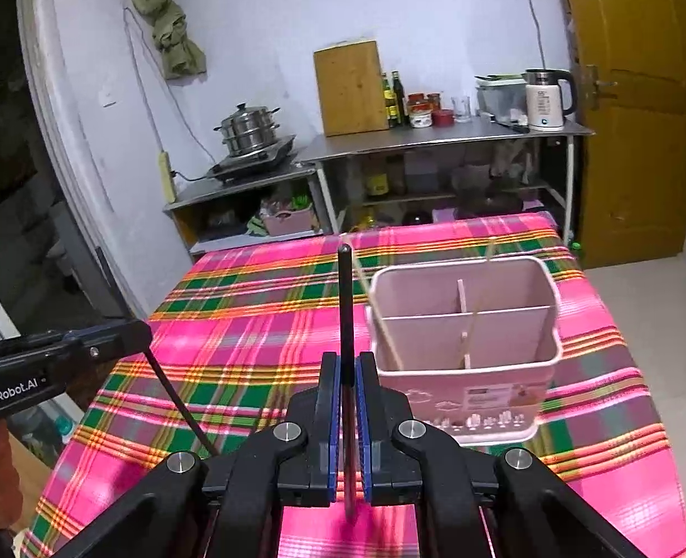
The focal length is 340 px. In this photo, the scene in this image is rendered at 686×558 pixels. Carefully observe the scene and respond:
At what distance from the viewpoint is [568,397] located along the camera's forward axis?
0.282 metres

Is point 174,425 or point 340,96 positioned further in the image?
point 340,96

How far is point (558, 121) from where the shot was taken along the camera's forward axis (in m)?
0.995

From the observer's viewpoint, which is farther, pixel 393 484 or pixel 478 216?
pixel 478 216

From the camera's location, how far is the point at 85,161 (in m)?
1.001

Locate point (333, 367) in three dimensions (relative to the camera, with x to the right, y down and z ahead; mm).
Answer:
(-3, 28, 108)

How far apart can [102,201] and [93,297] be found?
3.696 feet

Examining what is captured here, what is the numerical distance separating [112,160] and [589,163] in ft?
6.496

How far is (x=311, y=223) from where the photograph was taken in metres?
1.407

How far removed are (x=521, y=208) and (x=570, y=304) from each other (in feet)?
3.376

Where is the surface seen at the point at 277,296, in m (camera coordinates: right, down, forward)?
(-0.107, 0.028, 0.557)

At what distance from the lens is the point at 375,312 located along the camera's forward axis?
0.867 ft

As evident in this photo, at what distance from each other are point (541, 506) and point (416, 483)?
1.09 inches

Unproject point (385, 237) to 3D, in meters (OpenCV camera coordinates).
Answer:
(0.082, -0.079, 0.648)

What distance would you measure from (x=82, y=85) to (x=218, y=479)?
4.993ft

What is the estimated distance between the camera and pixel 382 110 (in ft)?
4.718

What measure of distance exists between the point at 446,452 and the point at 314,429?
33mm

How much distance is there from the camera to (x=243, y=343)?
1.564ft

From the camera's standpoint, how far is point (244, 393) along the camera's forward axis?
1.308 feet

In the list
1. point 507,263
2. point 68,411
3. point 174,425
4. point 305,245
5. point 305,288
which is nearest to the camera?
point 507,263

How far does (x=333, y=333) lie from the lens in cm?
45.4

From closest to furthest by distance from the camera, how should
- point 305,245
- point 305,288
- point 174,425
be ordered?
1. point 174,425
2. point 305,288
3. point 305,245
